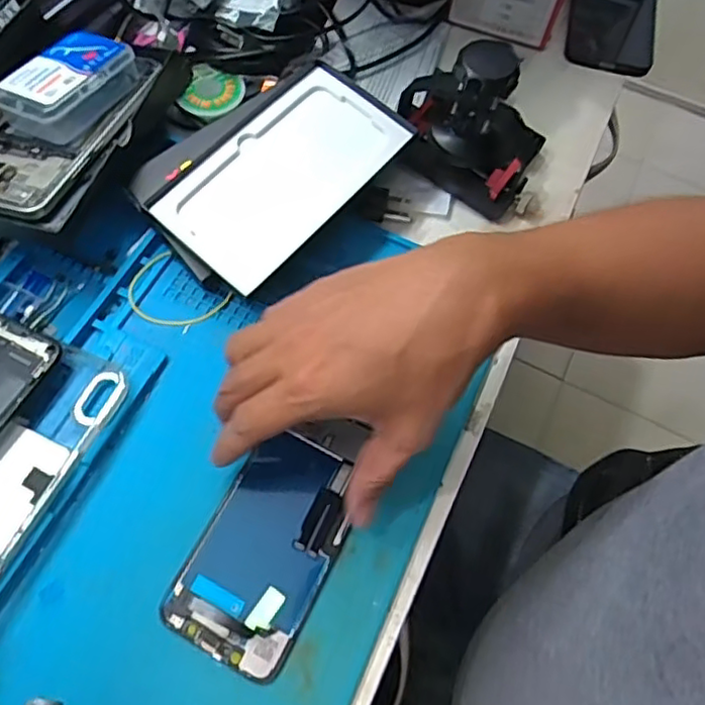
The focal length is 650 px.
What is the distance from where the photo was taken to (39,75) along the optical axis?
0.401 m

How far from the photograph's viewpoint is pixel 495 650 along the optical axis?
0.398m

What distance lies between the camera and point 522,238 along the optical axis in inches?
13.05

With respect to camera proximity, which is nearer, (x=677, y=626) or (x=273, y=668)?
(x=677, y=626)

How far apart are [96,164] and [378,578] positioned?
0.307 m

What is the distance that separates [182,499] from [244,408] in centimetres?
8.4

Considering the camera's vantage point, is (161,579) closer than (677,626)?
No

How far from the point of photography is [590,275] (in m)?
0.330

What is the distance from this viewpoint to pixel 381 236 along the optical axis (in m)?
0.458

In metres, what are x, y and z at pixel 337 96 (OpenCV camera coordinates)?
(-0.011, -0.190, 0.460)

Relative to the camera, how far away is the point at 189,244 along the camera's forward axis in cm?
41.7

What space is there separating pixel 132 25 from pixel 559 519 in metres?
0.566

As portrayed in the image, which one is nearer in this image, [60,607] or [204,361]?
[60,607]

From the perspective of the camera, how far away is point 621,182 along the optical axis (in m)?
1.425

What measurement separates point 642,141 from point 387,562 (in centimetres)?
136.1

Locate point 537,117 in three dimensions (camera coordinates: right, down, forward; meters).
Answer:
(0.153, -0.194, 0.518)

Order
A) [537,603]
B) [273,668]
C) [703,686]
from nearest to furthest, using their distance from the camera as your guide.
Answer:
[703,686] < [273,668] < [537,603]

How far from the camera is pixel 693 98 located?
56.54 inches

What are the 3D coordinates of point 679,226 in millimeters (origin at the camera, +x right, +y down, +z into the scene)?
(181, -71, 355)

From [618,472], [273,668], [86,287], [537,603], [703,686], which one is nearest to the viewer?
[703,686]

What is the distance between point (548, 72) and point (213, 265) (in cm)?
35.1

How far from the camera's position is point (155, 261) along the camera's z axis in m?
0.439

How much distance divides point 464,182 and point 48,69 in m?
0.294
